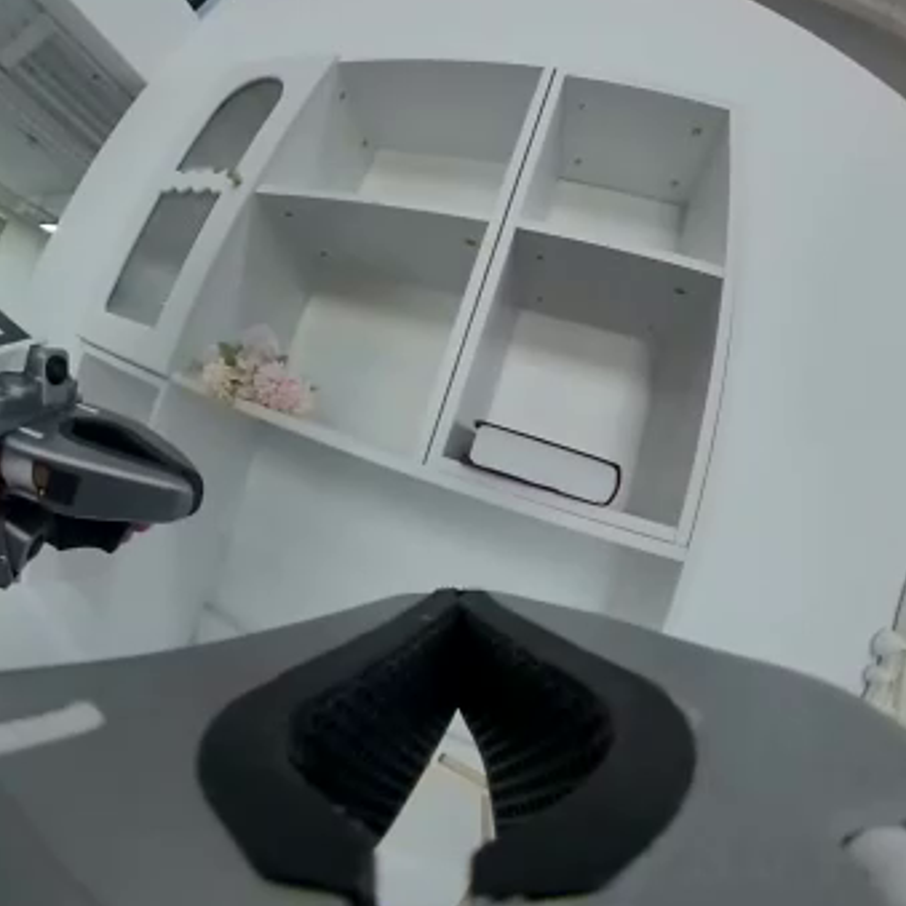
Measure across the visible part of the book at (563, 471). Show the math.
Physical size ~ 15.9 cm
Edge pixels: (470, 441), (620, 489)
Size in the image = sqrt((620 - 470)**2 + (489 - 441)**2) = 157 px
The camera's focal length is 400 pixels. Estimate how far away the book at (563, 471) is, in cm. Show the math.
Depth = focal length * physical size / size in the image = 400 * 15.9 / 157 = 40.5 cm
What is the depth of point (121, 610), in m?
0.483
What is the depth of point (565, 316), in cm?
65.9
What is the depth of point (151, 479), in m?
0.173
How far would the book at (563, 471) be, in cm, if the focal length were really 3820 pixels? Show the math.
Depth = focal length * physical size / size in the image = 3820 * 15.9 / 157 = 386.9 cm
